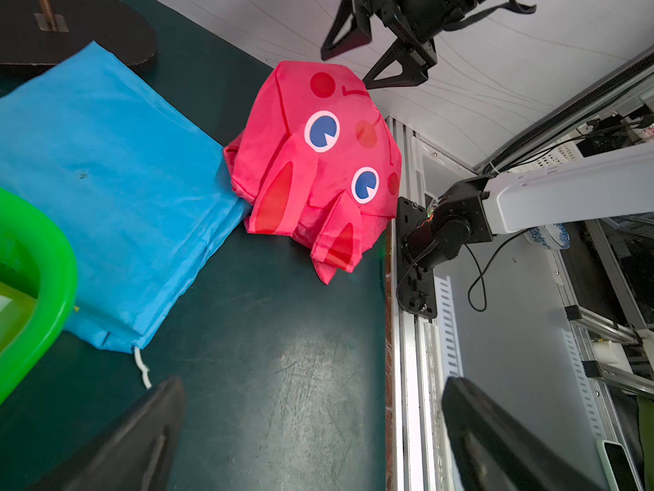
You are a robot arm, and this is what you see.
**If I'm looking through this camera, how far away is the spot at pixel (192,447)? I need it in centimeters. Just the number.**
23.8

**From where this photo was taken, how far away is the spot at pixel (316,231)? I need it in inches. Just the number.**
13.5

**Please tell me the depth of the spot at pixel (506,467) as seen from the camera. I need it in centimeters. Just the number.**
7.0

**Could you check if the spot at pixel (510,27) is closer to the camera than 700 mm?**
Yep.

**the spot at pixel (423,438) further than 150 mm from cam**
Yep.

